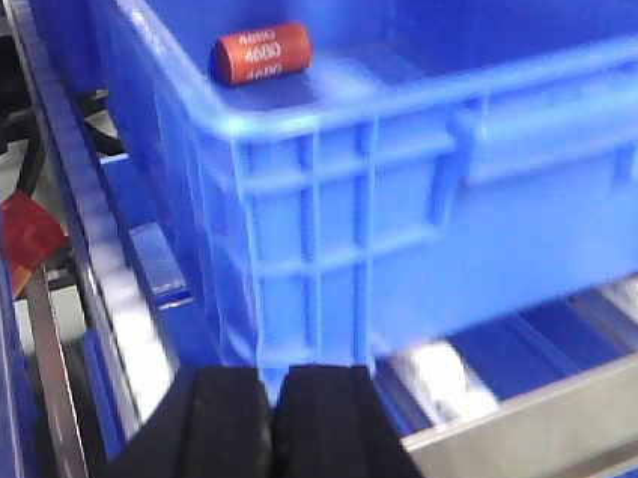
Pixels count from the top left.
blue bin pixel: column 473, row 176
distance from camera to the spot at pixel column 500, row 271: 407 millimetres
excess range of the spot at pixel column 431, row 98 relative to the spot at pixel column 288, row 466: 217 millimetres
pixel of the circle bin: no circle bin visible
